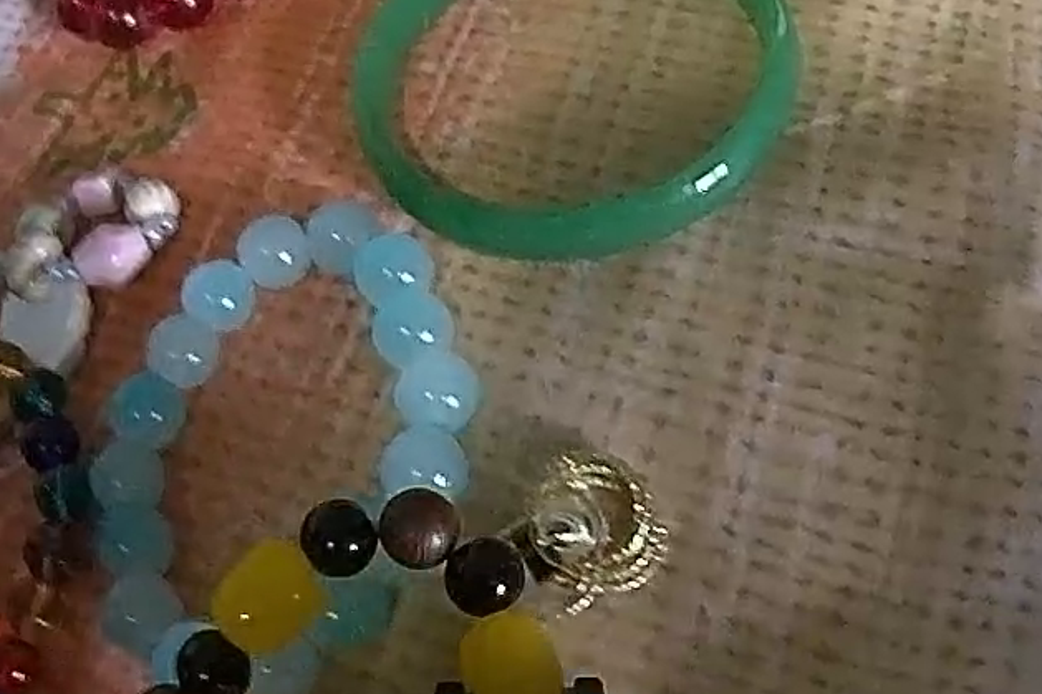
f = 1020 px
Does the gold charm @ <587, 534> stretch wider than 2 in? Answer in JSON.
Answer: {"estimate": false}
What's the range from the camera to the gold charm @ <587, 534> (inches)? Answer in JSON.
Answer: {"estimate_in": 5.2}
